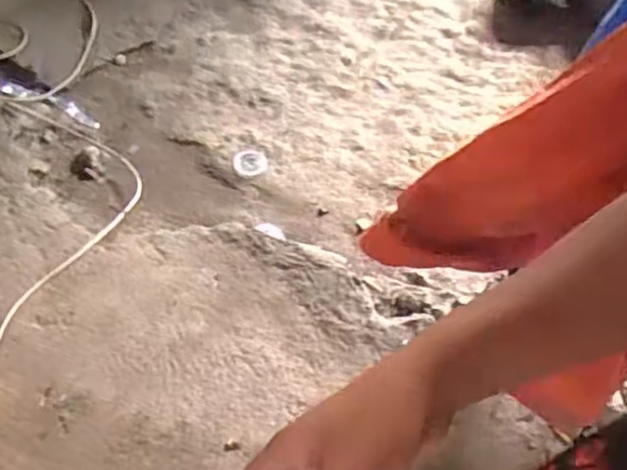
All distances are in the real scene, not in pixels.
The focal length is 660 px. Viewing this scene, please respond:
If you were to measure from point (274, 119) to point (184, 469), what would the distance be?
932 mm

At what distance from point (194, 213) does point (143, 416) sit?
0.524 m

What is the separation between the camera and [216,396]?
1242 mm

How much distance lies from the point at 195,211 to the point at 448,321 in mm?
1229

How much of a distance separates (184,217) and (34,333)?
0.445 meters

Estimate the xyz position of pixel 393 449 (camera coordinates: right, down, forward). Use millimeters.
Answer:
(43, 115, 355)

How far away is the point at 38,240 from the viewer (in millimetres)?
1346

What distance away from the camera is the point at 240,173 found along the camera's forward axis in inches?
63.85

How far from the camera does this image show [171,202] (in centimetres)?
155.0

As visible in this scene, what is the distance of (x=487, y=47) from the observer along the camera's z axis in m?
1.996

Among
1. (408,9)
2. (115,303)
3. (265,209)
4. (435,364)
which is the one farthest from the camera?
(408,9)

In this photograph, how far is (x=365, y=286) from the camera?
4.818 feet

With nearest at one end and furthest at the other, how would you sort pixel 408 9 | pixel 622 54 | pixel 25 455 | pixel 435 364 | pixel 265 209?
pixel 435 364 < pixel 622 54 < pixel 25 455 < pixel 265 209 < pixel 408 9

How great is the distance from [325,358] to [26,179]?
0.784 meters

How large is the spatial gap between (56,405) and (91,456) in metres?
0.116

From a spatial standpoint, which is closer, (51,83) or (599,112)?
(599,112)

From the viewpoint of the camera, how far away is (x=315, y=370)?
1310 millimetres

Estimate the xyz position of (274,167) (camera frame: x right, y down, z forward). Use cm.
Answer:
(-9.9, -17.1, 164.9)

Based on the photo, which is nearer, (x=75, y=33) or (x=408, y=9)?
(x=75, y=33)

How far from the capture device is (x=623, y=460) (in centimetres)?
59.0

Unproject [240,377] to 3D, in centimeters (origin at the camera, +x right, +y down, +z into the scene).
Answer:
(-14.1, 27.6, 126.7)

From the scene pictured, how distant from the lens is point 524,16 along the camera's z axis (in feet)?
6.614

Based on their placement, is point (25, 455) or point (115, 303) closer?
point (25, 455)
